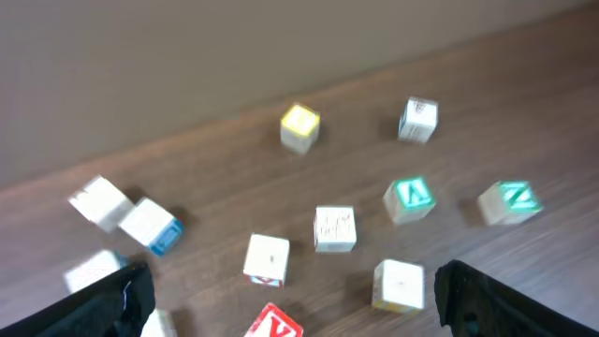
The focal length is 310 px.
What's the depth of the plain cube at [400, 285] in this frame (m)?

0.220

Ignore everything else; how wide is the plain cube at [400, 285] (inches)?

1.5

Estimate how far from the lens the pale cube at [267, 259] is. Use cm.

22.6

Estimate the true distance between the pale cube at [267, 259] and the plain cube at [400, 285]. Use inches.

3.9

